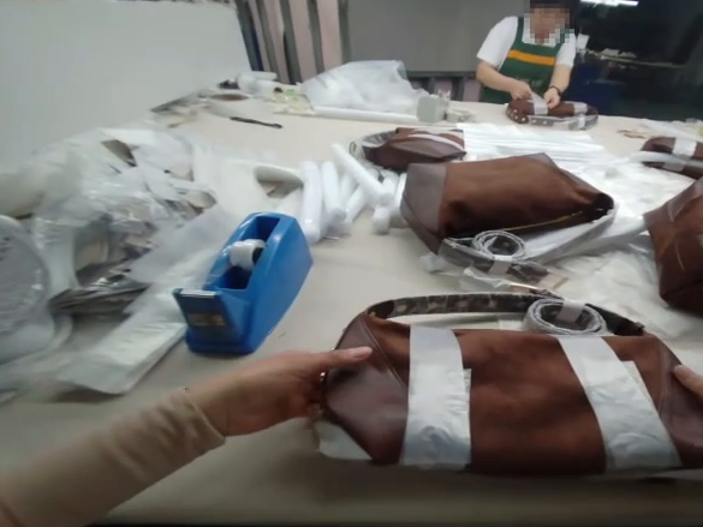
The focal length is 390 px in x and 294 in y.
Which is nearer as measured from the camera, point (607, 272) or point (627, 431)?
point (627, 431)

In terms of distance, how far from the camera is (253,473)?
0.307 metres

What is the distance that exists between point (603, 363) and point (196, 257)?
1.630ft

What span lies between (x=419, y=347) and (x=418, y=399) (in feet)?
0.226

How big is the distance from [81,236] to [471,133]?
1109 millimetres

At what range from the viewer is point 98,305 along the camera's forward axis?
0.500 meters

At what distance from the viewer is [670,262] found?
1.496ft

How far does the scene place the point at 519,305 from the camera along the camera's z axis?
452 mm

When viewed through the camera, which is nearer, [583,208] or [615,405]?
[615,405]

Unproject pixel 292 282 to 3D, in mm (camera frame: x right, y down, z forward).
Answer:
(-70, 34, 531)

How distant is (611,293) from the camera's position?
18.89 inches

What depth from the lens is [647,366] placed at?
11.36 inches

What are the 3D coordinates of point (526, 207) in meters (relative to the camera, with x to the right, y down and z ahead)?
(0.261, -0.115, 0.545)

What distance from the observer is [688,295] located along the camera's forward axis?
422 mm

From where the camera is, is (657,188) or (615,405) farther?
(657,188)

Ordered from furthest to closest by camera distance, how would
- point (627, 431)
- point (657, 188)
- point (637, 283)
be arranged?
point (657, 188) > point (637, 283) > point (627, 431)

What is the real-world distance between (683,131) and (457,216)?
1.647 m

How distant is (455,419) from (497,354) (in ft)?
0.314

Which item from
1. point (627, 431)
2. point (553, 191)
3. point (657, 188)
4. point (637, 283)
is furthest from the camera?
point (657, 188)

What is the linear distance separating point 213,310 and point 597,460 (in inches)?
14.41

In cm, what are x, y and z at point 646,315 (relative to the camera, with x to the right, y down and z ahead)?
(39.0, 9.0, 43.3)

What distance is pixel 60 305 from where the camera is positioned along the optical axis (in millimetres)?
464

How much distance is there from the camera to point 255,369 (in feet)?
0.964
